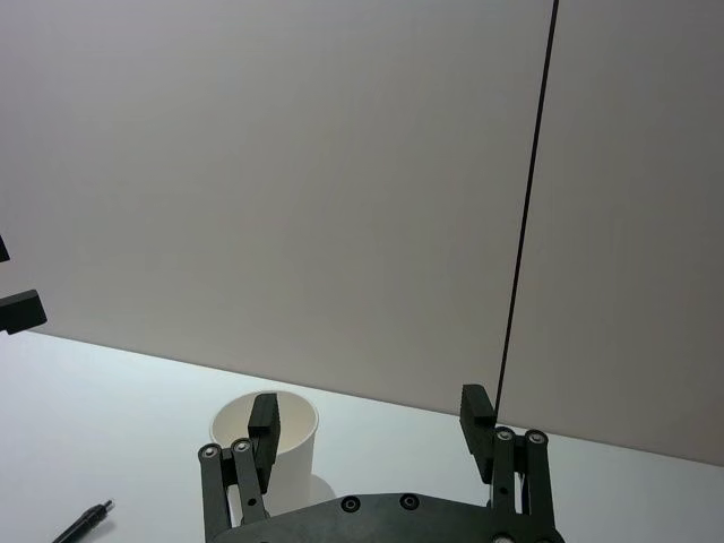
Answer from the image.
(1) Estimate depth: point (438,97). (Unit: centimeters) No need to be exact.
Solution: 50
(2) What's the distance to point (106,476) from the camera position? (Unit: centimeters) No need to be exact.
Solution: 48
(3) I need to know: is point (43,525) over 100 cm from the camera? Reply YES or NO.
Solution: NO
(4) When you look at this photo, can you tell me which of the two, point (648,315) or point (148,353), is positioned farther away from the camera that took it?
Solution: point (148,353)
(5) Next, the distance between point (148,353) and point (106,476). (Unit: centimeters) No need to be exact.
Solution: 27
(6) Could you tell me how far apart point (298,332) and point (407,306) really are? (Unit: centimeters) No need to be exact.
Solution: 17
